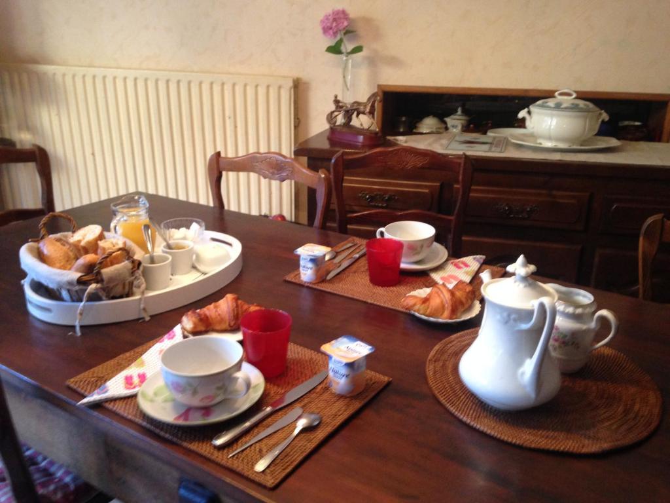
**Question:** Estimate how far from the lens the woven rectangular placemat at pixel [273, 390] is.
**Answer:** 133 centimetres.

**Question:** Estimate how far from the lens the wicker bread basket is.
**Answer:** 148 centimetres.

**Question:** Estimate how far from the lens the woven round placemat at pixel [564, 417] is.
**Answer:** 127 centimetres.

